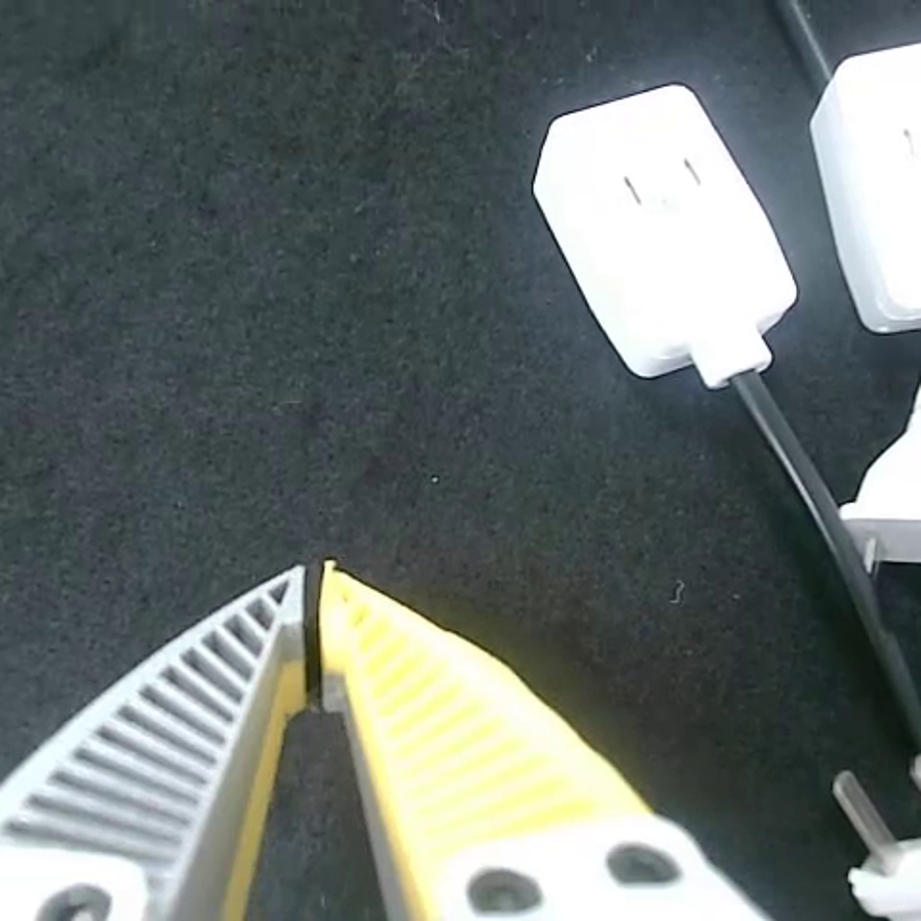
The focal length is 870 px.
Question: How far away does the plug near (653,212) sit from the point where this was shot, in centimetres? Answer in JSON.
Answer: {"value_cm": 15.6}

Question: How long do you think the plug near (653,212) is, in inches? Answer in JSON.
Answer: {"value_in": 2.2}

